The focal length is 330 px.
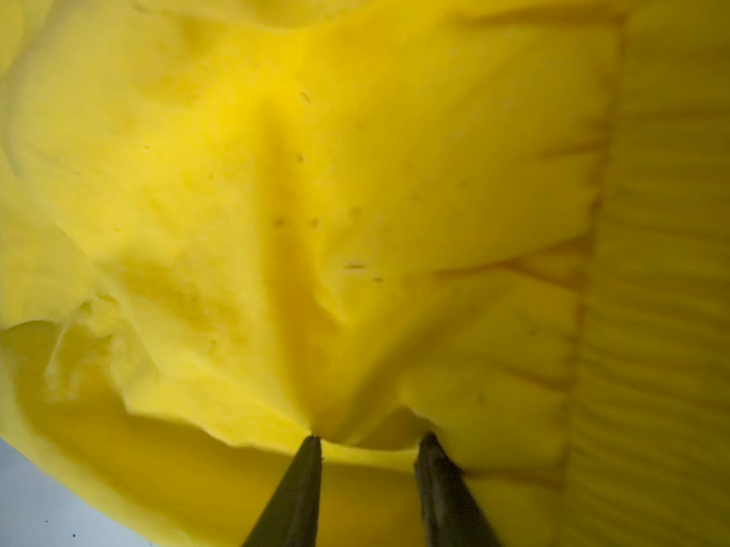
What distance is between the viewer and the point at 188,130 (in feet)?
0.33

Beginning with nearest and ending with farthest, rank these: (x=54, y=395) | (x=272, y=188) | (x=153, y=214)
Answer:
1. (x=272, y=188)
2. (x=153, y=214)
3. (x=54, y=395)

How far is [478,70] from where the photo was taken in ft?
0.23

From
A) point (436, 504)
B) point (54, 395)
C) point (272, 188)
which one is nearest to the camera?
point (436, 504)

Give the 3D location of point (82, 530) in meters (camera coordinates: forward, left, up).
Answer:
(0.276, 0.227, -0.193)

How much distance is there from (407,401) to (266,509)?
0.146ft

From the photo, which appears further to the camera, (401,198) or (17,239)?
(17,239)

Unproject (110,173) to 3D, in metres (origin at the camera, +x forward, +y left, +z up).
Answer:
(0.120, 0.092, 0.034)

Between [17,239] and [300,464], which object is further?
[17,239]

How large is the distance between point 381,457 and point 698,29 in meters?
0.12

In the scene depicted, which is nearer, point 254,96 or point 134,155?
point 254,96

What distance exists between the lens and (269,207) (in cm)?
9.6

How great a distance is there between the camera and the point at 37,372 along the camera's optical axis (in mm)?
205

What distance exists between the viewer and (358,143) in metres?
0.08

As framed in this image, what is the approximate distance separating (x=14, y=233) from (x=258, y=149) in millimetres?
222

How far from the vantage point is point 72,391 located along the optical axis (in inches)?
7.27

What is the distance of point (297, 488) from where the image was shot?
0.07m

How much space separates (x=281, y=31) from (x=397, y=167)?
0.145 feet

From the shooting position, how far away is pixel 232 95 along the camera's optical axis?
0.09m

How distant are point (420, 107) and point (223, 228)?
0.221 feet

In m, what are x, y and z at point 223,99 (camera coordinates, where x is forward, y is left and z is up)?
(0.093, 0.040, 0.047)

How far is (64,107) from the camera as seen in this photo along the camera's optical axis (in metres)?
0.12

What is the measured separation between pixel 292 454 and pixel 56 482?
0.30m
